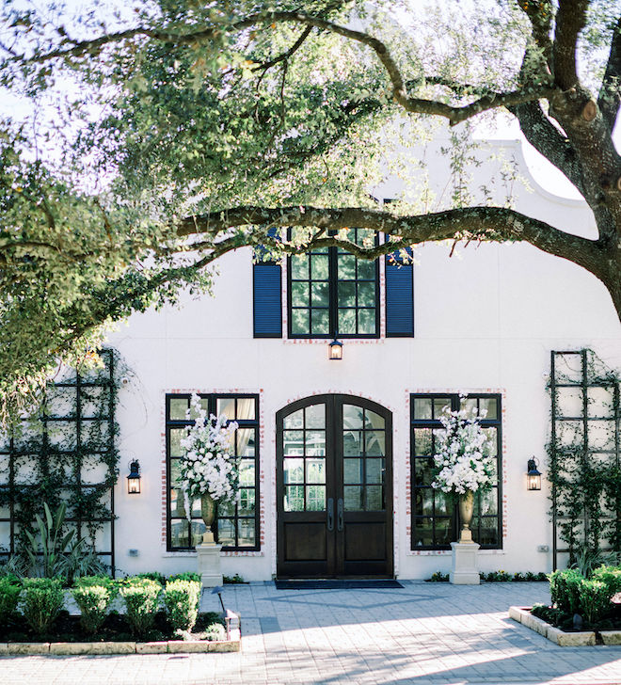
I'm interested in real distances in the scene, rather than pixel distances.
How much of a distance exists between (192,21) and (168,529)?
313 inches

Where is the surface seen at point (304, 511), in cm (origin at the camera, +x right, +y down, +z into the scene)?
(-8, 223, 1266)

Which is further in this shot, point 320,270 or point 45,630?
point 320,270

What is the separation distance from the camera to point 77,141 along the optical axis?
662cm

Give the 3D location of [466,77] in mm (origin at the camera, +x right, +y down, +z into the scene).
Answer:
(1266, -2153, 7801)

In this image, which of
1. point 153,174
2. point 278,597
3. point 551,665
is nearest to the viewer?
point 153,174

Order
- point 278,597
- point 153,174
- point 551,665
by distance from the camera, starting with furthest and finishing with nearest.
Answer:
1. point 278,597
2. point 551,665
3. point 153,174

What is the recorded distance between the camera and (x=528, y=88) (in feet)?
22.7

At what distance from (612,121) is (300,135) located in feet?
8.05

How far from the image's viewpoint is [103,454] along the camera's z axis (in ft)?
40.7

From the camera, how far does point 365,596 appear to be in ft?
38.3

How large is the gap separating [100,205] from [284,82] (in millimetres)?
1981

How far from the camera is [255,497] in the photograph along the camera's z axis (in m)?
12.6

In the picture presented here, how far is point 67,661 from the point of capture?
27.2 feet

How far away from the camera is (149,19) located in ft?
20.0

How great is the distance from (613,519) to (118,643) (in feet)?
23.5

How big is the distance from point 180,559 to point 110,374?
256 cm

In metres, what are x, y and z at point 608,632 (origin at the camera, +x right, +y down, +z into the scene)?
(2.78, 2.71, 8.95)

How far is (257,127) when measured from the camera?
7191 mm

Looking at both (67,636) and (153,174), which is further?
(67,636)

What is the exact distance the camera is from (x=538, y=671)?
8117 mm

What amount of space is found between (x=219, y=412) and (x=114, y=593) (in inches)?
166

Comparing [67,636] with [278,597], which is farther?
[278,597]
